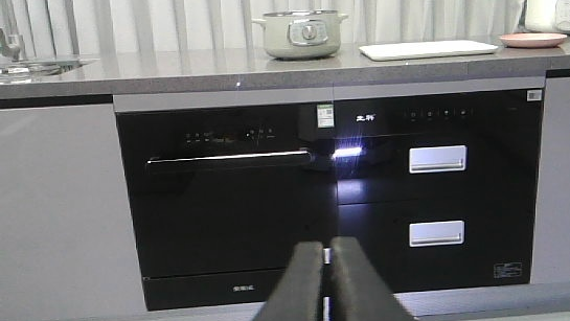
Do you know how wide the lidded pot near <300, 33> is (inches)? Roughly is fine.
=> 5 inches.
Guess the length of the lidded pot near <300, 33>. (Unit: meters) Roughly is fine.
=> 0.23 meters.
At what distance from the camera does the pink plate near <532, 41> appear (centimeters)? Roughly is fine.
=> 154 centimeters.
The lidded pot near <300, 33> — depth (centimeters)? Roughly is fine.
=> 150 centimeters.
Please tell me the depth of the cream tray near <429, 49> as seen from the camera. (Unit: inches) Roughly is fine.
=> 62 inches.
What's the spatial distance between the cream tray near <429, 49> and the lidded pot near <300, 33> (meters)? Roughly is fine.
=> 0.40 meters.
